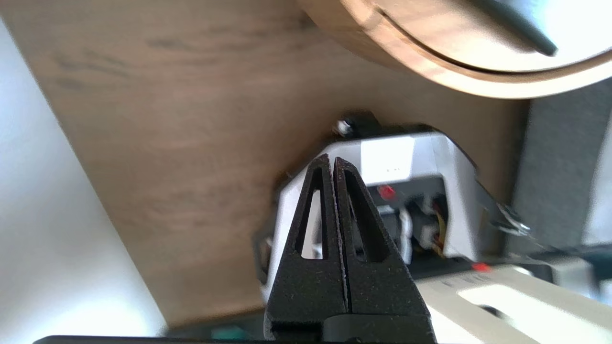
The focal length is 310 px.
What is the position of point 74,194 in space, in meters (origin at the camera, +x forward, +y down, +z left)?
(0.760, 0.043, 0.570)

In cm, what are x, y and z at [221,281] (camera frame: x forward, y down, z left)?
(100.5, 33.8, 27.3)

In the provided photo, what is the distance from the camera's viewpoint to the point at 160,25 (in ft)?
2.26

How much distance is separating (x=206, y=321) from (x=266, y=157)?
0.63 meters

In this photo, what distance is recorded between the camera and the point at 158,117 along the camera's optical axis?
76.4cm

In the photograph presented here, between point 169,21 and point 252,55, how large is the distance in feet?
0.64

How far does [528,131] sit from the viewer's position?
0.81 m

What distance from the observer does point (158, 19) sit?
0.69 m

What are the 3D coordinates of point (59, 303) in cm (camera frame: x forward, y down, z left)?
(66.8, 27.3, 53.3)

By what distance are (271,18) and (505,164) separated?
822mm

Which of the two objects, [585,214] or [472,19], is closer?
[472,19]

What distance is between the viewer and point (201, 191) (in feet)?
2.84

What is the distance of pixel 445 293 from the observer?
0.38 meters

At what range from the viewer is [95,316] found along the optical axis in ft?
2.49

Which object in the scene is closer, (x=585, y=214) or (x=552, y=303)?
(x=552, y=303)

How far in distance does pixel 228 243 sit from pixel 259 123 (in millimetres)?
384

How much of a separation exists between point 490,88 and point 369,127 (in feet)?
1.37

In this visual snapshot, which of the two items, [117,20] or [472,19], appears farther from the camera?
[117,20]

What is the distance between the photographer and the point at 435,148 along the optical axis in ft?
2.09

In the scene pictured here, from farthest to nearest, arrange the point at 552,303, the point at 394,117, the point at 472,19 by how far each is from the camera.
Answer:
the point at 394,117, the point at 552,303, the point at 472,19

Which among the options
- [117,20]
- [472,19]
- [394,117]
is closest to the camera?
[472,19]

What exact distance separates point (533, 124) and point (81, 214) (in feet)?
3.82

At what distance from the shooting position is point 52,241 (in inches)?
26.59
